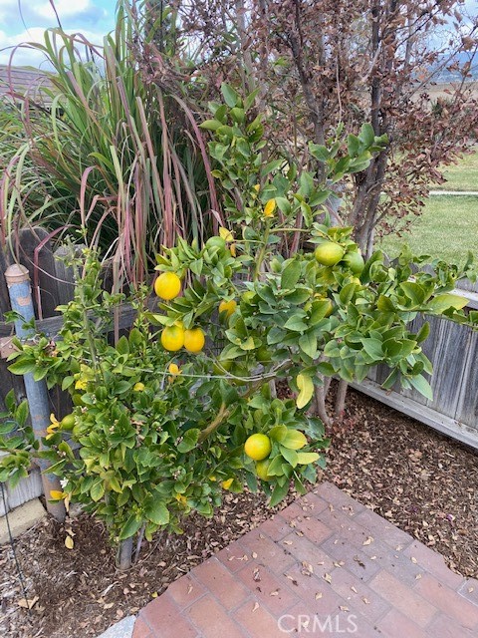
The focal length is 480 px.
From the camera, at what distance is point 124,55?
2135mm

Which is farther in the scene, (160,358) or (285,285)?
(160,358)

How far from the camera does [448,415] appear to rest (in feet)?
9.05

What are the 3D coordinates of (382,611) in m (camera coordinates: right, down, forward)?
(0.55, 1.12, 1.84)

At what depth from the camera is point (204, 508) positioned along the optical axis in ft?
5.35

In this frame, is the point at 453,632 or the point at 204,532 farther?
the point at 204,532

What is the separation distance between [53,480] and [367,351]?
1.65m

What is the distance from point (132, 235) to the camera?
69.2 inches

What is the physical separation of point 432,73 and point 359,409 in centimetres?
193

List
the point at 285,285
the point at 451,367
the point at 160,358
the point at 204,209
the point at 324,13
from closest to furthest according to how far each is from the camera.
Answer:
the point at 285,285 → the point at 160,358 → the point at 324,13 → the point at 204,209 → the point at 451,367

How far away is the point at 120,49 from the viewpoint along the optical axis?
2162 mm

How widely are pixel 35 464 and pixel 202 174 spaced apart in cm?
151

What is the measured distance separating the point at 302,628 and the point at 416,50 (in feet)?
8.09

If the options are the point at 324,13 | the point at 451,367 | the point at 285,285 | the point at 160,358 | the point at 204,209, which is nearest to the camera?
the point at 285,285

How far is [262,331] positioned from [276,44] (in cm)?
126

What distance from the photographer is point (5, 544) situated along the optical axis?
2.10 m

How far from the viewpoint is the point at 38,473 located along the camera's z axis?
2189 millimetres

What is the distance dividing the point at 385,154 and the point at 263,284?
1465 millimetres

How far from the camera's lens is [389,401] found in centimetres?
298

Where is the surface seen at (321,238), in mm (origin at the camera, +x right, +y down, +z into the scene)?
(236, -231, 1380)

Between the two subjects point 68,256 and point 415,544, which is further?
point 415,544

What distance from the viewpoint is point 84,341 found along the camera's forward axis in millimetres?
1692

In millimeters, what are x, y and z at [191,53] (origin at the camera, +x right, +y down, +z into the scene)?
(-227, -1272, 2299)
